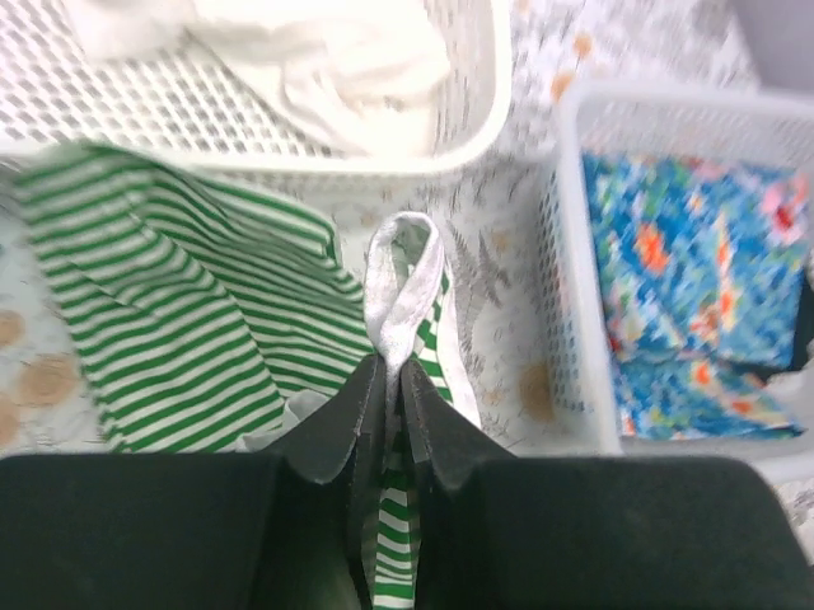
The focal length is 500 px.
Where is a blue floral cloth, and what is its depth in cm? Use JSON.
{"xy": [700, 240], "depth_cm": 37.0}
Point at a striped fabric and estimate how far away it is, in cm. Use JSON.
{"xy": [205, 292], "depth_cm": 30.4}
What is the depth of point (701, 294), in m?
0.366
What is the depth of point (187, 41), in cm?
33.4
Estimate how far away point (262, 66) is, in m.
0.334
